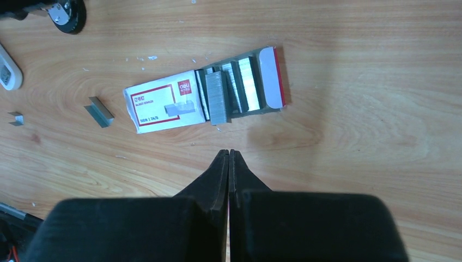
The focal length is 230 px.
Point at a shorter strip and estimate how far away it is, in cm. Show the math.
Pixel: (99, 112)
Edges: (91, 103), (110, 125)
Apparent size = sqrt((110 - 91)^2 + (125 - 103)^2) = 29 px
Physical size: about 2.9 cm
Distance from the camera = focal length * physical size / apparent size = 230 * 2.9 / 29 = 23.0 cm
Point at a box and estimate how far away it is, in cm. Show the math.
Pixel: (163, 101)
Edges: (160, 78), (170, 128)
Apparent size = sqrt((170 - 160)^2 + (128 - 78)^2) = 51 px
Physical size: about 3.8 cm
Distance from the camera = focal length * physical size / apparent size = 230 * 3.8 / 51 = 17.1 cm
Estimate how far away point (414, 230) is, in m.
0.144
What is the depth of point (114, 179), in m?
0.237
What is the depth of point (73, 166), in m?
0.258
